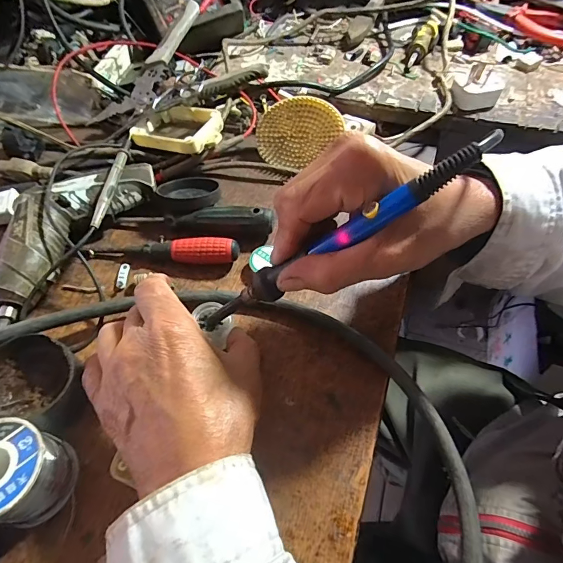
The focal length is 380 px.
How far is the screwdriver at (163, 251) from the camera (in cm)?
34.1
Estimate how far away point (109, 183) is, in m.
0.339
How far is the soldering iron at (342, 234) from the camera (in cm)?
22.7
